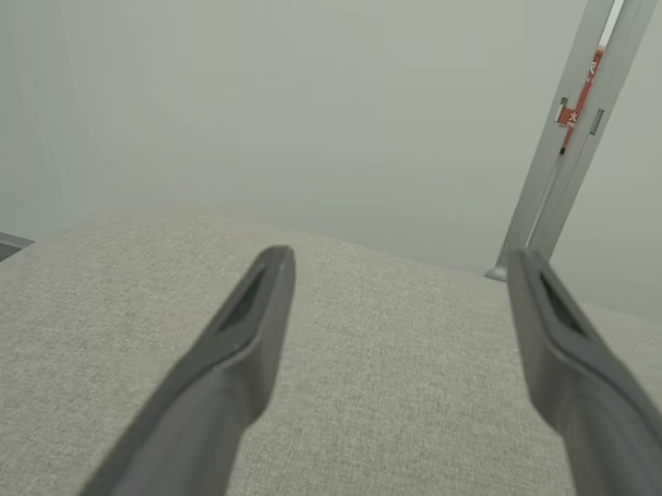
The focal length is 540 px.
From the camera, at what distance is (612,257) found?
74.3 centimetres

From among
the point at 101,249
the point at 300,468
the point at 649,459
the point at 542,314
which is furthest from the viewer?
the point at 101,249

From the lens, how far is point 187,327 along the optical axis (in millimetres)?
348

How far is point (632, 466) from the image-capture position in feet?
0.198

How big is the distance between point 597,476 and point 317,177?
2.442ft

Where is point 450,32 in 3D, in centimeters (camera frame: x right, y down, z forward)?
(15.6, -28.2, 67.0)

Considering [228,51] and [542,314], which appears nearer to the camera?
[542,314]

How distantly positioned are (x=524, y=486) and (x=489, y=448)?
0.027 meters

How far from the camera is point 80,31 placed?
2.571 feet

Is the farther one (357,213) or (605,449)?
(357,213)

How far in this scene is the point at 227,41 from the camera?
0.742 m

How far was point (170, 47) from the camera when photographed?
764mm

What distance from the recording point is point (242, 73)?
755mm

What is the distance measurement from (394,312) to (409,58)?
43.0 cm

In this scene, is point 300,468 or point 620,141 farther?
point 620,141

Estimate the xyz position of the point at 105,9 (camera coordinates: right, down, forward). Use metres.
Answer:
(-0.315, -0.337, 0.762)

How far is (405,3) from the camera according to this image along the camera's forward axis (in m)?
0.669

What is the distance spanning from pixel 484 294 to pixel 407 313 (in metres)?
0.098

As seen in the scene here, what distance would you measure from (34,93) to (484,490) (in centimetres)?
86.1

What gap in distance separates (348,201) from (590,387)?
2.407ft

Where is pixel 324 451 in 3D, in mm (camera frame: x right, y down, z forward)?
(-3, 103, 273)

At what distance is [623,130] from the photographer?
669 millimetres

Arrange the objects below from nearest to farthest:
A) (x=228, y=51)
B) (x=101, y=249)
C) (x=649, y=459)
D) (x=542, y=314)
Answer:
(x=649, y=459)
(x=542, y=314)
(x=101, y=249)
(x=228, y=51)
